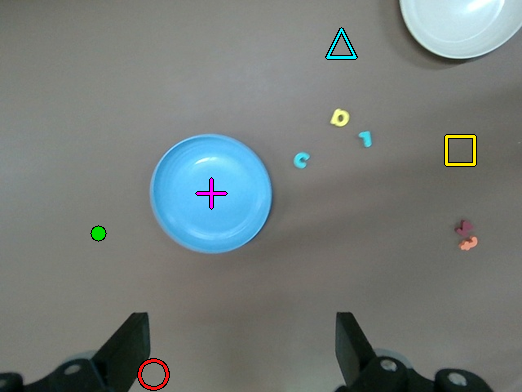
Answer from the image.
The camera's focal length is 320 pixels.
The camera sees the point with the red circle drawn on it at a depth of 61.8cm.
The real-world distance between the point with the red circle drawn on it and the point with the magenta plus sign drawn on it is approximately 38.5cm.
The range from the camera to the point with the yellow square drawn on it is 52.6cm.
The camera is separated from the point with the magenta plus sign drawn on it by 53.8cm.
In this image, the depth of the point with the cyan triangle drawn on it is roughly 49.3cm.
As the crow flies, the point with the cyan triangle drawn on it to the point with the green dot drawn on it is 51.8cm.
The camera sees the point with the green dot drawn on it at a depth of 55.9cm.
